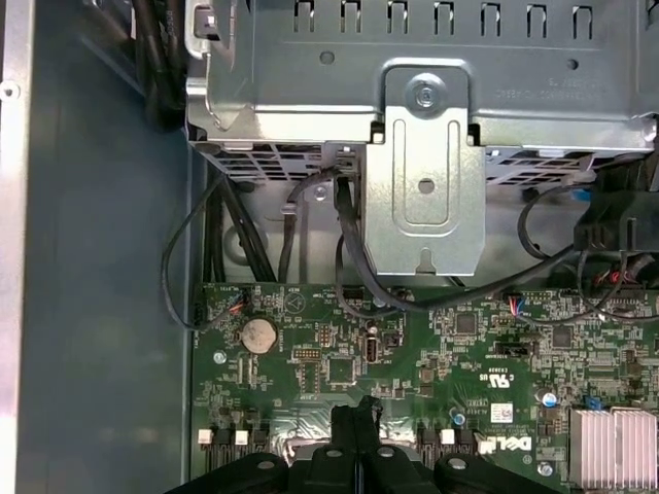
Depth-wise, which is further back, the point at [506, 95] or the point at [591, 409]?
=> My answer is the point at [591, 409].
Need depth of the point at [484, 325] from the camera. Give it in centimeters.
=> Its depth is about 24.4 cm.
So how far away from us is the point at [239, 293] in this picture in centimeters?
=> Its depth is about 24.3 cm.
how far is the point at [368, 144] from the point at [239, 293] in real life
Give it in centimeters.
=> Around 12.5 cm, point to point.
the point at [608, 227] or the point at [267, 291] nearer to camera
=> Should be the point at [608, 227].
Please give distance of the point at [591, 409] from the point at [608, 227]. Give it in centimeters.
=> Roughly 12.4 cm in a straight line.
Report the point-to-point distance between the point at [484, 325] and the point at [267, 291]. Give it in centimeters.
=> Best guess: 13.2 cm.
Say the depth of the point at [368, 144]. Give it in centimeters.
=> That's 16.4 cm.
